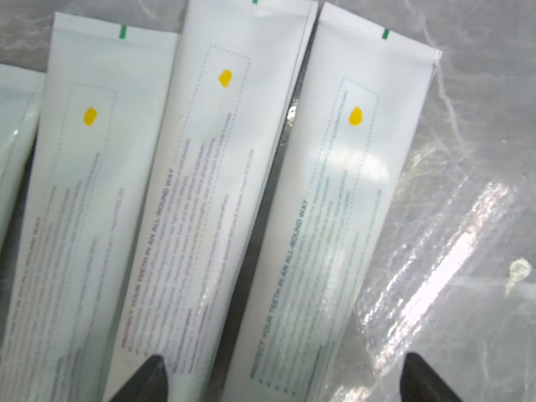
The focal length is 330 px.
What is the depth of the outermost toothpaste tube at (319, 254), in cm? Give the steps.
Real size: about 4.2 cm
Opposite edges: (261, 239), (367, 268)
Size in pixels = sqrt((367 - 261)^2 + (268 - 239)^2) = 110 px
Distance from the camera = focal length * real size / size in pixels = 330 * 4.2 / 110 = 12.6 cm
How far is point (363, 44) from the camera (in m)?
0.13
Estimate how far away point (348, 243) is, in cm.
12.7
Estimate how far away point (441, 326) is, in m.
0.13
